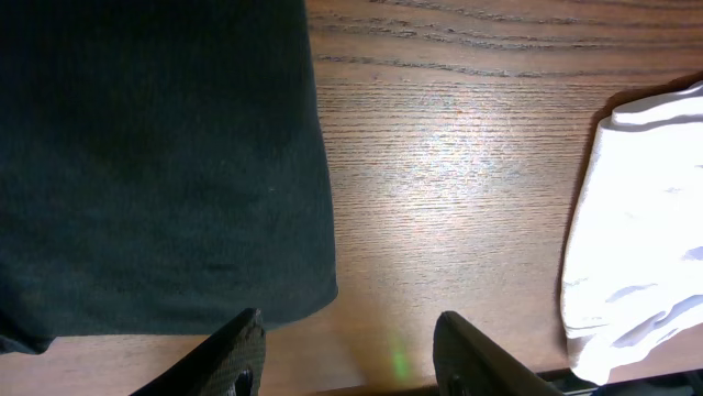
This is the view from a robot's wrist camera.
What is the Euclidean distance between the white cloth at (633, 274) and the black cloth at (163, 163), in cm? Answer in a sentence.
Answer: The direct distance between the white cloth at (633, 274) and the black cloth at (163, 163) works out to 27.0 cm.
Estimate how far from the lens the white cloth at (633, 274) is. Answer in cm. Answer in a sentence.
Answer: The white cloth at (633, 274) sits 22.1 cm from the camera.
